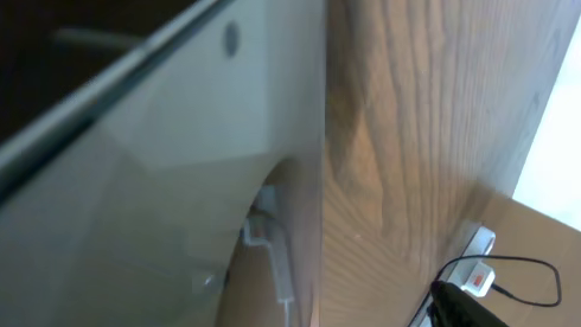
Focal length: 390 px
Could you estimate how far the surface at (554, 97) is from the camera in centimetres?
55.6

Is the surface at (139, 206) or is the surface at (453, 123) the farther one from the camera?
surface at (453, 123)

The surface at (404, 74) — depth in centimetres?
13.1

Can you measure the surface at (246, 206) to the surface at (554, 97) in centimetres?
63.7

What's the depth to the surface at (560, 241) in centimetres?
93.7

From this vantage point, how far off is the surface at (246, 206) in centimetres?
8.8

What is the depth value of the surface at (219, 72) in centimetres?
6.5

